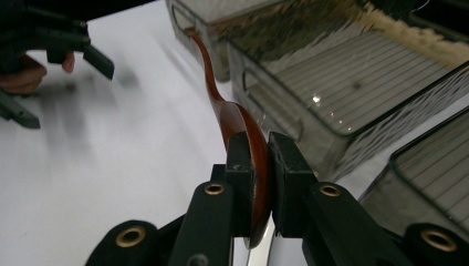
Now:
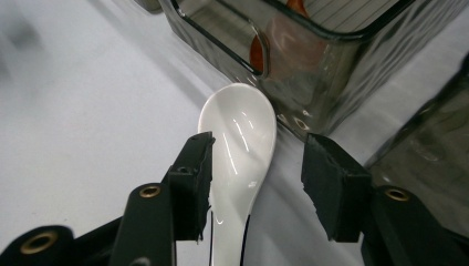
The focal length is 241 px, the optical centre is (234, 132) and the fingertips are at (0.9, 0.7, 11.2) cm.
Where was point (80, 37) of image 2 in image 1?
[167, 87]
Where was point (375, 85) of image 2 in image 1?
[364, 159]
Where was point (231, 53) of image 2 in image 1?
[278, 124]
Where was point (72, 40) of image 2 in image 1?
[162, 89]
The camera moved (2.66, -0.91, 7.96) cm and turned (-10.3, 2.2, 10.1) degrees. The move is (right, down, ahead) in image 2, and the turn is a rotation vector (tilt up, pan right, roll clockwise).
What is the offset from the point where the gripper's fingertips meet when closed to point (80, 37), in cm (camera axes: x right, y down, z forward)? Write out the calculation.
Match in image 1: (167, 87)
Lens distortion: small
With the camera's turn undone = (167, 87) rotated by (10.3, -2.2, -10.1) degrees = (142, 54)
Parallax in x = 142 − 80 = 62 px
Pixels from centre = 142 − 234 = -92 px
Depth = (focal length × move right − pixels from centre × move ahead) / parallax = (241 × 2.66 − (-92) × 7.96) / 62 = (641.06 − (-732.32)) / 62 = 1373.38 / 62 = 22.2 cm
Right of the camera ≈ -14.4 cm
Down from the camera ≈ -8.9 cm
From the fingertips = (right, down, depth) − fingertips = (-14.4, -8.9, 22.2) − (0.9, 0.7, 11.2) = (-15.3, -9.6, 11.0) cm
Would the fingertips close on that exact spot? no
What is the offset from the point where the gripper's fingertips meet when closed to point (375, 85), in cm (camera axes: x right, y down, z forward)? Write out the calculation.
Match in image 1: (364, 159)
Lens distortion: small
With the camera's turn undone = (364, 159) rotated by (10.3, -2.2, -10.1) degrees = (352, 94)
Parallax in x = 352 − 375 = -23 px
Pixels from centre = 352 − 234 = 118 px
Depth = (focal length × move right − pixels from centre × move ahead) / parallax = (241 × 2.66 − 118 × 7.96) / (-23) = (641.06 − 939.28) / (-23) = -298.22 / (-23) = 13.0 cm
Right of the camera = (x − centre x) × depth / focal length = (375 − 234) × 13.0 / 241 = 7.6 cm
Down from the camera = (y − centre y) × depth / focal length = (85 − 132) × 13.0 / 241 = -2.5 cm
From the fingertips = (right, down, depth) − fingertips = (7.6, -2.5, 13.0) − (0.9, 0.7, 11.2) = (6.7, -3.2, 1.8) cm
Would the fingertips close on that exact spot? no
